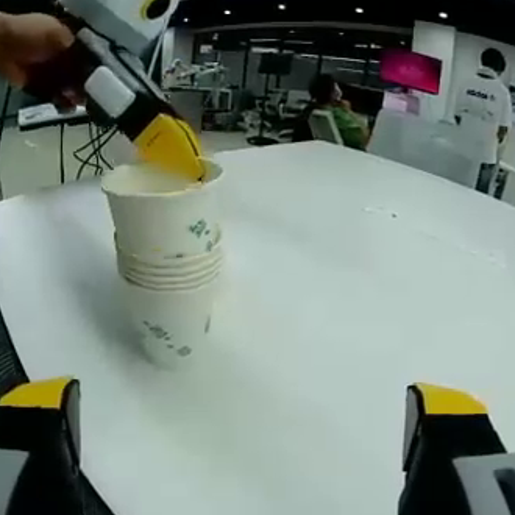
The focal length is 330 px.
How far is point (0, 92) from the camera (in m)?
4.438
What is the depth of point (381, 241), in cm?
47.9
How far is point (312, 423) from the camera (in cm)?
19.8
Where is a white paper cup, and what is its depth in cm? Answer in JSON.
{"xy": [167, 217], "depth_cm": 16.8}
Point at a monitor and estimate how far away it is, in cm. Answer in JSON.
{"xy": [411, 69], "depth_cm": 244.4}
